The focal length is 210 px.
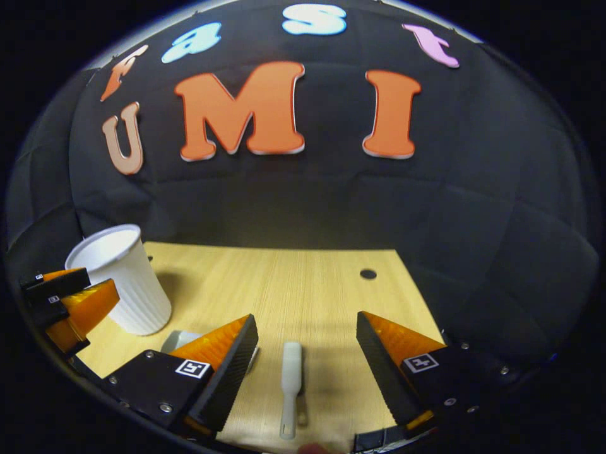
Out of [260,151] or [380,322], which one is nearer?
[380,322]

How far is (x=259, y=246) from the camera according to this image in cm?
61.0

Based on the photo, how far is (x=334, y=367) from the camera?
206 millimetres

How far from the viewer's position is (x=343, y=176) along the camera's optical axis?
481mm

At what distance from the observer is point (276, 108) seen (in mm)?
381

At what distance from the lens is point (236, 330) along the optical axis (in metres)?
0.110

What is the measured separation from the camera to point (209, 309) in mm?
322

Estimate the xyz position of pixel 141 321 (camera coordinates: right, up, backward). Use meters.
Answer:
(-0.269, -0.178, -0.218)

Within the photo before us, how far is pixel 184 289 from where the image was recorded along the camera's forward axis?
375mm

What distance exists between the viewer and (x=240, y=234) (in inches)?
23.45

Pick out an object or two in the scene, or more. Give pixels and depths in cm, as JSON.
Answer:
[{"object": "small white broom", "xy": [290, 378], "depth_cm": 18.5}]

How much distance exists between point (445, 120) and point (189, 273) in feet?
2.684

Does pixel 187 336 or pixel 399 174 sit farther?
pixel 399 174

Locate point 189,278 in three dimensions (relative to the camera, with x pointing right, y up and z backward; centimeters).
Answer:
(-27.9, -14.1, -42.3)

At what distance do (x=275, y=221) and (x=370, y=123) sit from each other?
387 mm

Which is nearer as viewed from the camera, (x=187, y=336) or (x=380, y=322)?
(x=380, y=322)

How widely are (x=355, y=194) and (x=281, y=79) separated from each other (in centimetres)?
37.4

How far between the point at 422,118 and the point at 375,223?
35.9 cm
